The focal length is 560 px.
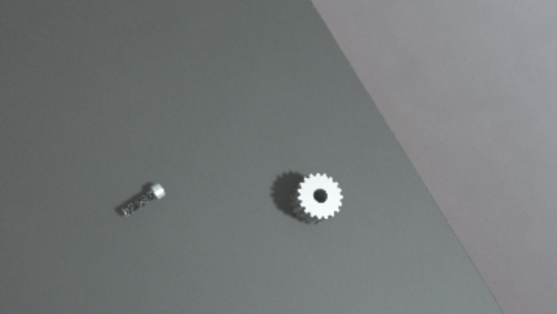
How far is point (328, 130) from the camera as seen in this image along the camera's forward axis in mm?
389

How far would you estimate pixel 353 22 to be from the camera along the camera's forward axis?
969 mm

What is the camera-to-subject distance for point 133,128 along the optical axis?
353 millimetres

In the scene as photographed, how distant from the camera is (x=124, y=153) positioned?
1.138 feet

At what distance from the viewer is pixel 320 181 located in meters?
0.35

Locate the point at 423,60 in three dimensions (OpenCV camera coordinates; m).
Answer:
(0.215, -0.146, 0.860)

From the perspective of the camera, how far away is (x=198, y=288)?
0.34 metres

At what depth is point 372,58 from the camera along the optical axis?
969mm

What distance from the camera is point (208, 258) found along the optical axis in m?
0.34

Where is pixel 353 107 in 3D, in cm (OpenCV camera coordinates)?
(5.2, -3.5, 39.9)

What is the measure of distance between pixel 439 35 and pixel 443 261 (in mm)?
504

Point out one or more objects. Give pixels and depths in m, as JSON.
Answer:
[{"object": "gear", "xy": [320, 192], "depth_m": 0.361}, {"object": "bolt", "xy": [145, 199], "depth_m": 0.336}]
